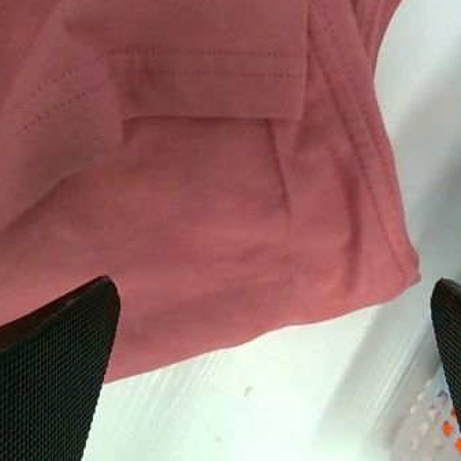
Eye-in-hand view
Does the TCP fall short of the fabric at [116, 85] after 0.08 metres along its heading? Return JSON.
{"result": false}
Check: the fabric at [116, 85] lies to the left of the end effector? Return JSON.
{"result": true}
